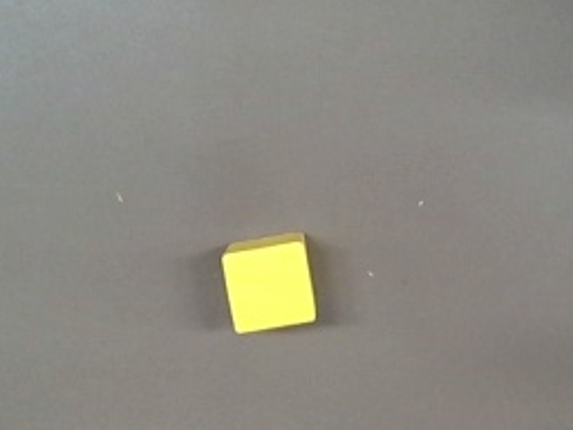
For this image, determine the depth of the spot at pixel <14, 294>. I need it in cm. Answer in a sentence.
Along the camera's viewing axis, the spot at pixel <14, 294> is 56.6 centimetres out.
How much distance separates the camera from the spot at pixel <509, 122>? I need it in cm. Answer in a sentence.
The range from the camera to the spot at pixel <509, 122> is 54.4 centimetres.
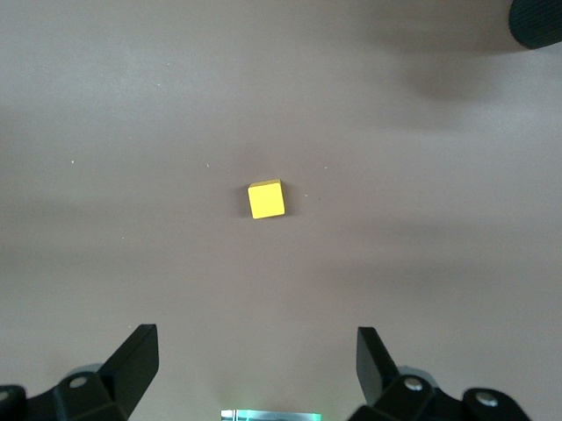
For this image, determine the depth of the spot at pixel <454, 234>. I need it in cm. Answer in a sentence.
Along the camera's viewing axis, the spot at pixel <454, 234> is 57.5 centimetres out.
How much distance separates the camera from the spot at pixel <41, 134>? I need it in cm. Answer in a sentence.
The range from the camera to the spot at pixel <41, 134> is 53.7 centimetres.
